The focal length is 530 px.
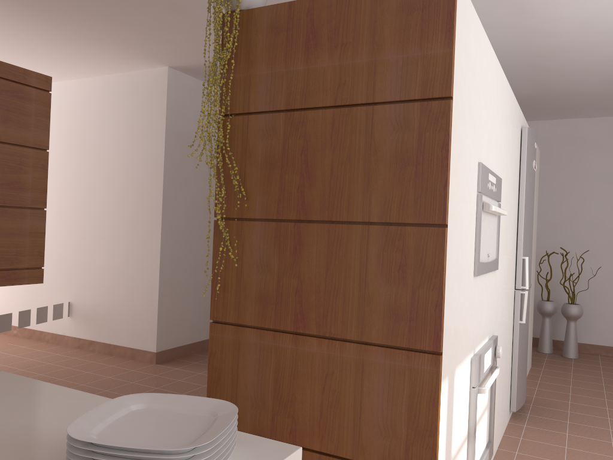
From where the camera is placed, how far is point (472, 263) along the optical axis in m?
2.08

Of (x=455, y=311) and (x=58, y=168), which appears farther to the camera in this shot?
(x=58, y=168)

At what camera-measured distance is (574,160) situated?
18.8 feet

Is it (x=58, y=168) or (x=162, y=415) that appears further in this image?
(x=58, y=168)

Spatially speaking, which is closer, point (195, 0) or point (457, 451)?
point (457, 451)

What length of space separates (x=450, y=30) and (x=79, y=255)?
166 inches

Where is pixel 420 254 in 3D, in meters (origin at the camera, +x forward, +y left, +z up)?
(1.69, -0.36, -0.08)

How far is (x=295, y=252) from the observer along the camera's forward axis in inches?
74.8

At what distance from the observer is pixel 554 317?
19.0 feet

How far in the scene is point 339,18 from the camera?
1.84 m

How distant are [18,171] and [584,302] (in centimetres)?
541

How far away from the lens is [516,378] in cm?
341

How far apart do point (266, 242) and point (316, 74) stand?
627mm

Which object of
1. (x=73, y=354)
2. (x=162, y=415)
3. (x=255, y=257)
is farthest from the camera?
(x=73, y=354)

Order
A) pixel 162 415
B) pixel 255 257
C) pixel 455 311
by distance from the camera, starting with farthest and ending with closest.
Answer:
pixel 255 257
pixel 455 311
pixel 162 415

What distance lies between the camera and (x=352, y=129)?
181 cm

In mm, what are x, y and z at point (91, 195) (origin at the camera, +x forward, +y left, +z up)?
(4846, 1964, 314)

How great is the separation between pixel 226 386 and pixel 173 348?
2770mm

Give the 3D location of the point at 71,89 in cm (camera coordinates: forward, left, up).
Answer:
(500, 221, 132)

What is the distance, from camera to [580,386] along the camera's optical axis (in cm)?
430

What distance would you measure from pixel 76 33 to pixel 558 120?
483cm

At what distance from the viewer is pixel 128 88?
4.66 meters

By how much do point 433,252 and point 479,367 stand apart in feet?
2.48
